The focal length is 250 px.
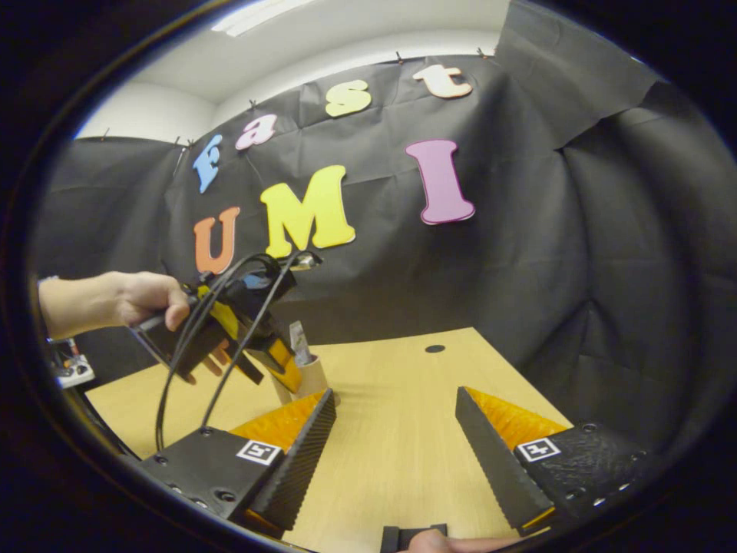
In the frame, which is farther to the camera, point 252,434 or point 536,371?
point 536,371

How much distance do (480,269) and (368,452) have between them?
1.967ft

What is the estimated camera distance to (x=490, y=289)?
2.149 ft

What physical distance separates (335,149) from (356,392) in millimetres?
874

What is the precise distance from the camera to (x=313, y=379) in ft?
1.269

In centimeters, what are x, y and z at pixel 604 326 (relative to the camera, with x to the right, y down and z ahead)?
(71.2, 17.1, 46.9)

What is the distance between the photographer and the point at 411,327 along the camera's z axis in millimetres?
743

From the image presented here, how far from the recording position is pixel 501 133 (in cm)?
58.0

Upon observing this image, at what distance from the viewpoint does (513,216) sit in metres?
0.604

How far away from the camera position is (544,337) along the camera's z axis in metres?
0.595

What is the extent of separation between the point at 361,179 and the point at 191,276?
973mm

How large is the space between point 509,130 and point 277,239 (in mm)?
912

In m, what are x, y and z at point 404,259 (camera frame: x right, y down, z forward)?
(0.103, -0.057, 0.709)

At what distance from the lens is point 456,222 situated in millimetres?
652

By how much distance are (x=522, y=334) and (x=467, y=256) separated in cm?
32.4

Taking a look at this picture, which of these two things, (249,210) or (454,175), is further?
(249,210)

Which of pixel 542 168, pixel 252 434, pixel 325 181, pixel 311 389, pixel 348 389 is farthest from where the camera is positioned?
pixel 325 181

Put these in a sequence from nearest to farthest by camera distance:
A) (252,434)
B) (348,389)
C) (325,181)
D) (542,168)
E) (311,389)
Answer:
(252,434), (311,389), (348,389), (542,168), (325,181)

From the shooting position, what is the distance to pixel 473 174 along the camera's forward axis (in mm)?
623

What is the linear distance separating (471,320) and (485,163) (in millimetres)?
557

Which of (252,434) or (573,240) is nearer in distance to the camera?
(252,434)

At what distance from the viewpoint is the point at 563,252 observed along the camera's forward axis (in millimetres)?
553

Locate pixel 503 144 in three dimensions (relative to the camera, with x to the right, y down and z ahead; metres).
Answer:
(0.407, -0.483, 0.584)
